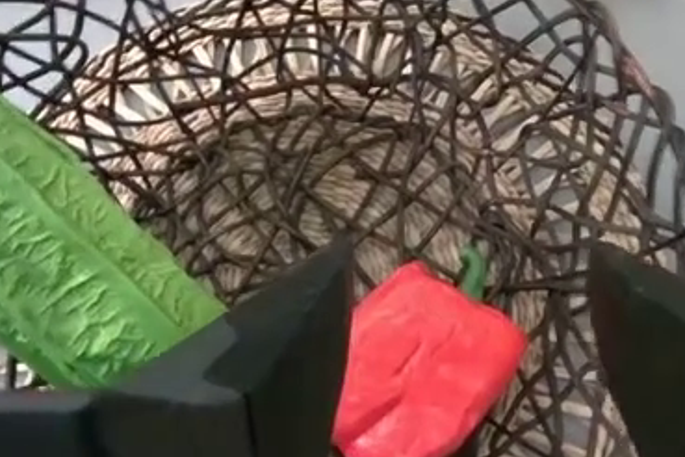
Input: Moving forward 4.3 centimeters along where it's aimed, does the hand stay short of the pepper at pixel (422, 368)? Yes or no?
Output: Yes
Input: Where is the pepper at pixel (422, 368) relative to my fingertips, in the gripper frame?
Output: 0.9 centimeters left / 9.1 centimeters down / 8.4 centimeters forward
